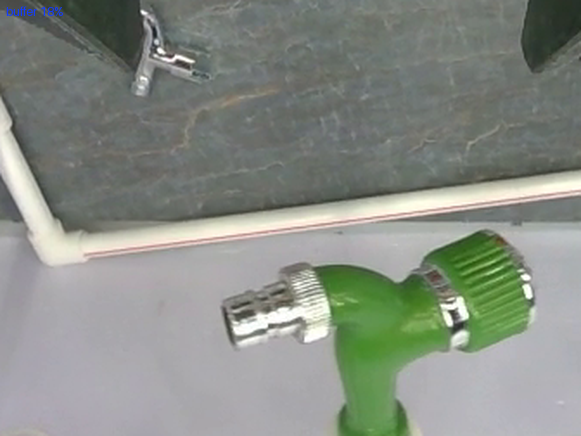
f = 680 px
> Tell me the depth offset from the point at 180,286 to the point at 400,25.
-142 millimeters
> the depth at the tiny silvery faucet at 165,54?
554 millimeters
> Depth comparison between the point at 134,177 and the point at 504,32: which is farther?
the point at 134,177
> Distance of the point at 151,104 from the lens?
609 millimeters
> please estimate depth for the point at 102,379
626 millimeters
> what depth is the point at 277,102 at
612 millimeters
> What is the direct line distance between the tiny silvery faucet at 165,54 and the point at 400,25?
199 millimeters
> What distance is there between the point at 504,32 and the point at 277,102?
211 millimeters
